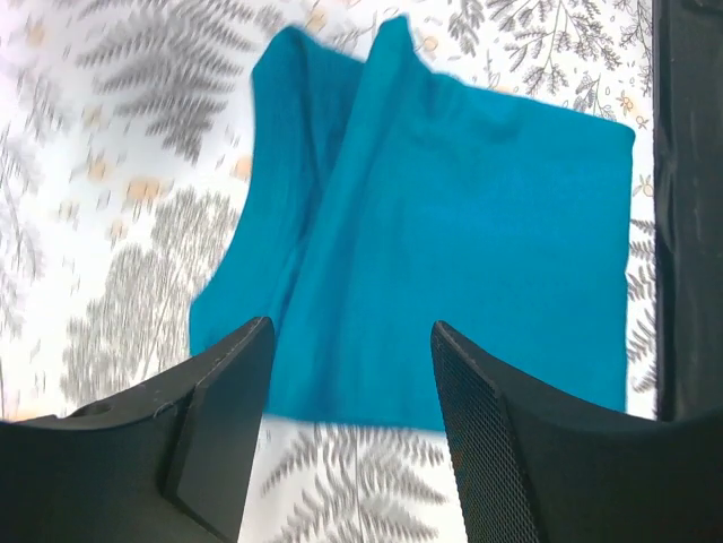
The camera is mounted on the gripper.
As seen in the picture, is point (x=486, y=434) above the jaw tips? No
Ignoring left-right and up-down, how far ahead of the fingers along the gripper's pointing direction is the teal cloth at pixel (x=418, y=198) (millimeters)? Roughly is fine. 108mm
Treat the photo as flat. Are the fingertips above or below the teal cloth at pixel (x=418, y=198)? Below
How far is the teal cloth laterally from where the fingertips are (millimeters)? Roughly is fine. Right: 37mm
